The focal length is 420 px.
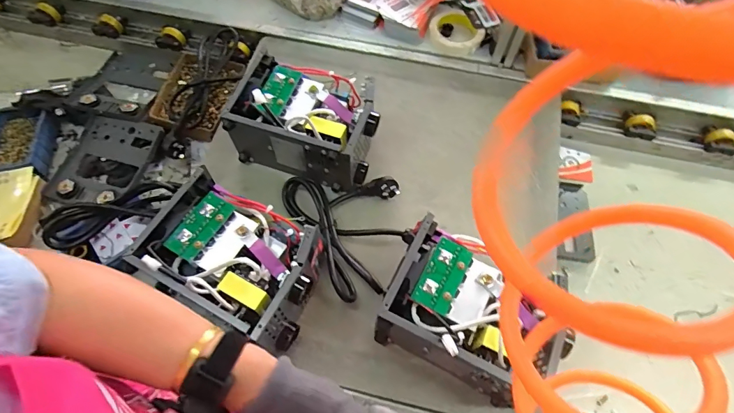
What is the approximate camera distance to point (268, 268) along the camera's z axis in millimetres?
548

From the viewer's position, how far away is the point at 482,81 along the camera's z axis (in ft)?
2.61

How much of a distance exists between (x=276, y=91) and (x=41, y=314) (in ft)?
1.46

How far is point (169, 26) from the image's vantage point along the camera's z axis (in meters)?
0.83

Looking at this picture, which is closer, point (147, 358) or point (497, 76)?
point (147, 358)

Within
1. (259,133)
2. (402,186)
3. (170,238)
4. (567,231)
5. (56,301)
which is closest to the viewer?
(567,231)

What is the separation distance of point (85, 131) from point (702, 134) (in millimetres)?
1161

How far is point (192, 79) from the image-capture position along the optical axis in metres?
0.83

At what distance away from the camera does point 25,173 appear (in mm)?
717

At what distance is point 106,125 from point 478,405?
0.79 metres

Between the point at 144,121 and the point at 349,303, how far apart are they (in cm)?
52.4

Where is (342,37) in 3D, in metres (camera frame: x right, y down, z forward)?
(-0.048, -0.336, 0.834)

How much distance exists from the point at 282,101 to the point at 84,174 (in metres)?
0.42

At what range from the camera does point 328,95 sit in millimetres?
666

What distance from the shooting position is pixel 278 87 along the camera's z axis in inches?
25.87

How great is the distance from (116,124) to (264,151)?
33.9 centimetres

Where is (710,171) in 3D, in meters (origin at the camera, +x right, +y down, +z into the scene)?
(0.652, -0.065, 0.797)

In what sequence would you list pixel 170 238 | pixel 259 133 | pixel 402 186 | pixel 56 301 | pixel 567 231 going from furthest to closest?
pixel 402 186 → pixel 259 133 → pixel 170 238 → pixel 56 301 → pixel 567 231

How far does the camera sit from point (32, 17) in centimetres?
86.3

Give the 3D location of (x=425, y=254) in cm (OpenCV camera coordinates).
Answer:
(7.4, 6.1, 53.7)

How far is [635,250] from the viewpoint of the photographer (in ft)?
2.42

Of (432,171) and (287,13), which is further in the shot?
(287,13)

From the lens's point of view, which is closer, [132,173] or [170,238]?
[170,238]
